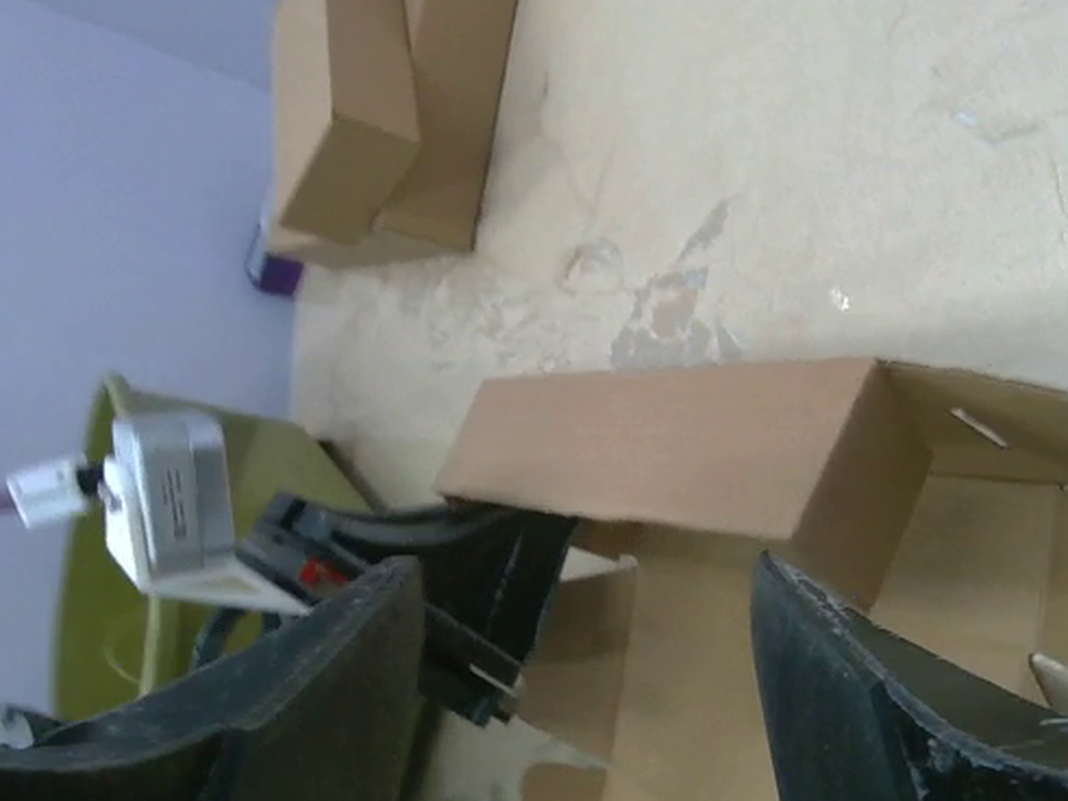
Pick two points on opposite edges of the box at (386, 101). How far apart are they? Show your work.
Physical size ~ 13.5 cm
Edges: (274, 100), (498, 103)
Size in the image = sqrt((498 - 274)**2 + (103 - 100)**2) = 224 px
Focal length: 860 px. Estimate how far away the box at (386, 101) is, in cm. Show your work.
Depth = focal length * physical size / size in the image = 860 * 13.5 / 224 = 51.8 cm
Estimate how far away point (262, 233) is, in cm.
79.9
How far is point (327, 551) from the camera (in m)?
0.266
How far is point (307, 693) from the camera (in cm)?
8.8
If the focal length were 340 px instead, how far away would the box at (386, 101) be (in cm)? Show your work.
Depth = focal length * physical size / size in the image = 340 * 13.5 / 224 = 20.5 cm
